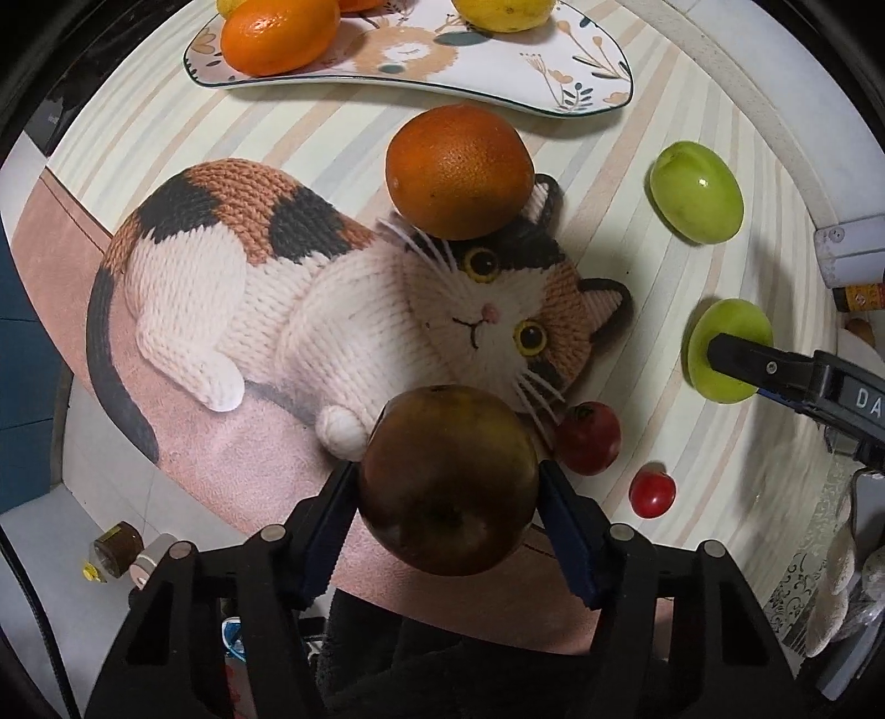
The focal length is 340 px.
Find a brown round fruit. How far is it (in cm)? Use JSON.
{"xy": [448, 482], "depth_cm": 8.5}
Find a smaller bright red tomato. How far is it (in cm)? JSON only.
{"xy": [652, 493], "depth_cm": 14.3}
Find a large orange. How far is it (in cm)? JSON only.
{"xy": [459, 172], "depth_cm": 9.2}
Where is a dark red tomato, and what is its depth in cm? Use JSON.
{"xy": [587, 437], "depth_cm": 12.9}
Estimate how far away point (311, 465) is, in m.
0.137
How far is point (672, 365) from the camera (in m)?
0.161
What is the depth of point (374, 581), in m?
0.143
